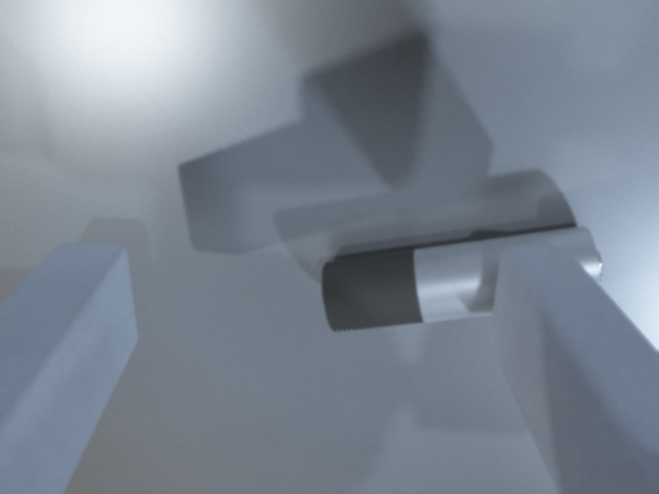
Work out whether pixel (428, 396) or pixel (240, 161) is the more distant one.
pixel (428, 396)
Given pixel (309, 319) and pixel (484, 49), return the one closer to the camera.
pixel (484, 49)
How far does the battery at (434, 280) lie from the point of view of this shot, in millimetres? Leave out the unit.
112
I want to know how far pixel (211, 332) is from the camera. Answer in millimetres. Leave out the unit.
141
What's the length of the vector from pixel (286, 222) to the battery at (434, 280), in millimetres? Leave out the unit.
32
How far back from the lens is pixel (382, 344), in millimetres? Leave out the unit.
137
